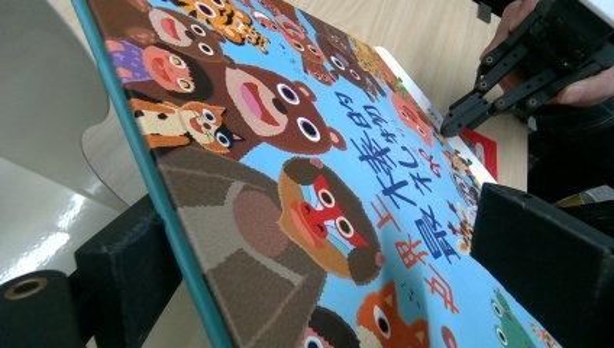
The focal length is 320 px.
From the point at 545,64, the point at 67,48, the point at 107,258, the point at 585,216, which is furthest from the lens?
the point at 585,216

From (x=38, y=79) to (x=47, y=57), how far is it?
17 millimetres

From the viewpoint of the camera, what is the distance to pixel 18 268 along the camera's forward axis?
6.63 inches

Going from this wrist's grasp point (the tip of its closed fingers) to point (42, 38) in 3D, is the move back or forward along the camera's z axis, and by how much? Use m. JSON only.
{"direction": "back", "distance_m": 0.028}

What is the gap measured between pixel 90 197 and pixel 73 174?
0.091 ft

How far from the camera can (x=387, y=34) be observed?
0.38m

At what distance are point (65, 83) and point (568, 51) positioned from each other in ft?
1.02

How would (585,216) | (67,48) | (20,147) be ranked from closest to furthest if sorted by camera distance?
(67,48) → (20,147) → (585,216)

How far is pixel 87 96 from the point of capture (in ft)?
0.34

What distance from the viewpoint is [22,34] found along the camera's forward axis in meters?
0.09

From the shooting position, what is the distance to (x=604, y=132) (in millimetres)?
353

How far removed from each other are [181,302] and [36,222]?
95 millimetres

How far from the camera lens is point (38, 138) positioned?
0.480 ft

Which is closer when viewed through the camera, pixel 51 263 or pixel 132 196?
pixel 51 263

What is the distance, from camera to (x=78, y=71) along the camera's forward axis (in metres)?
0.09

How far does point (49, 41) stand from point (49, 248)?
0.14 metres

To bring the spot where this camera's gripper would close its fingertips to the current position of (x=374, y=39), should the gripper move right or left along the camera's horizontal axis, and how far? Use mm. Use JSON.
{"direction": "right", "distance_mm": 68}

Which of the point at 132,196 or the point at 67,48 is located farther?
the point at 132,196

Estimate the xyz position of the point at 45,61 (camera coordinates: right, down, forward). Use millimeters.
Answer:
(-79, -34, 94)

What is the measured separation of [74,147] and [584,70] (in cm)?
33.1

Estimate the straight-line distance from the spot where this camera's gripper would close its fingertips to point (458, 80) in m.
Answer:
0.34

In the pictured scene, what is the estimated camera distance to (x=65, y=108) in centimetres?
11.4

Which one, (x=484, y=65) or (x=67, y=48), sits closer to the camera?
(x=67, y=48)

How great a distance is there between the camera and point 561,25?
0.23 meters

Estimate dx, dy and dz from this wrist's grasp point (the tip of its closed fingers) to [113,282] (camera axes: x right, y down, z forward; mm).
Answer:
(-44, 12, -57)

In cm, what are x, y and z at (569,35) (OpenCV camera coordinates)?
(19.2, -10.1, 22.8)

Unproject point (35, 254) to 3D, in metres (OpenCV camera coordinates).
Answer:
(-0.151, 0.045, 0.173)
